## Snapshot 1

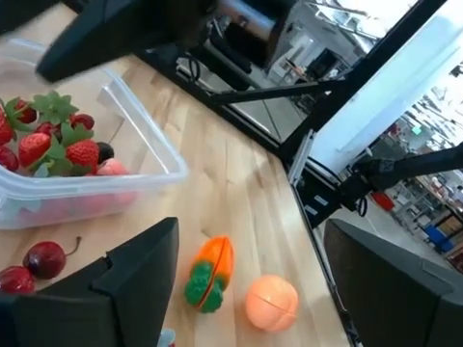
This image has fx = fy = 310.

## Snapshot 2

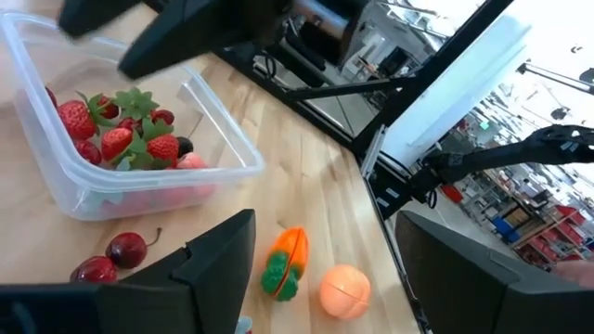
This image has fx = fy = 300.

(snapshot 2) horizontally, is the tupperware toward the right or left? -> Left.
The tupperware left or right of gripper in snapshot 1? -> Left.
